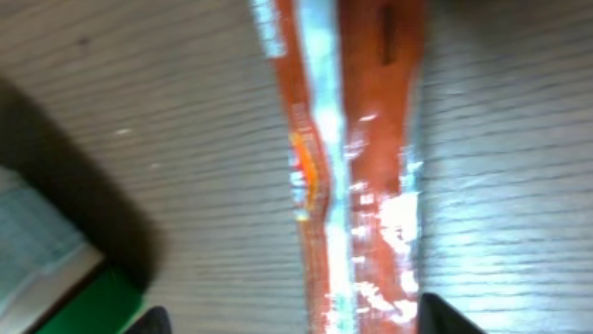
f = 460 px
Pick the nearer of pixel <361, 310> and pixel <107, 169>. Pixel <361, 310>
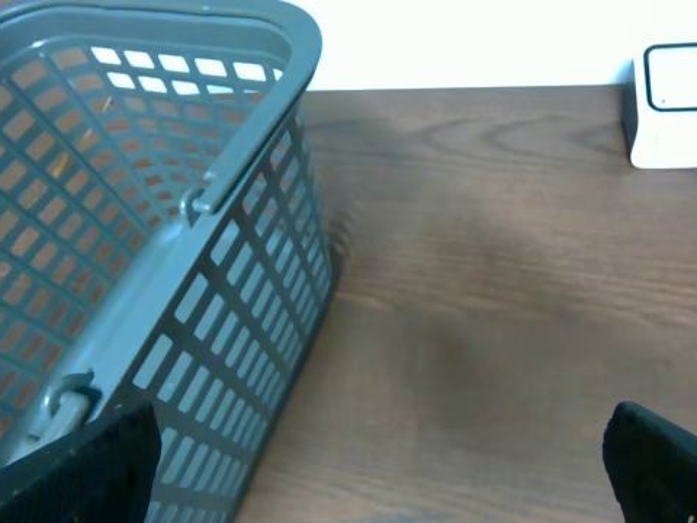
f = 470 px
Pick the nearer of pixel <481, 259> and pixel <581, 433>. Pixel <581, 433>
